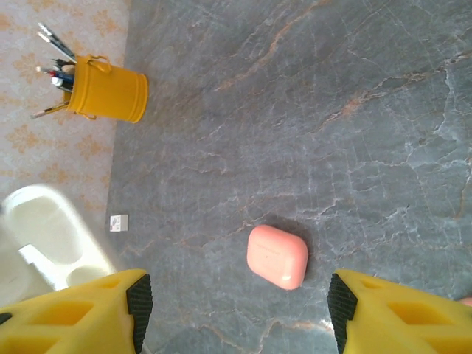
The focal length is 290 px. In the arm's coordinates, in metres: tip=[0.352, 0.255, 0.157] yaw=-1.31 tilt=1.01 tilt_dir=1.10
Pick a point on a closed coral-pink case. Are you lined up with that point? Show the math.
Closed coral-pink case: pixel (277, 256)
Going straight down, the gripper lands at: (407, 251)
Gap right in the image: about -0.091 m
Gap up in the image: about -0.010 m
Image right, in the arm's axes = (cos(yaw), sin(yaw)) = (cos(-1.31), sin(-1.31)) = (0.258, -0.966)
Image up, in the arm's axes = (-sin(yaw), cos(yaw)) = (0.966, 0.258)
Move = gap right * image right + gap up * image up = -0.091 * (0.258, -0.966) + (-0.010) * (0.966, 0.258) = (-0.033, 0.085) m
Target = tip + move = (0.352, 0.255) + (-0.033, 0.085) = (0.319, 0.340) m
Length of the move = sqrt((-0.033)^2 + 0.085^2) = 0.091 m
Lined up (within 0.02 m)? 0.091 >= 0.02, so no
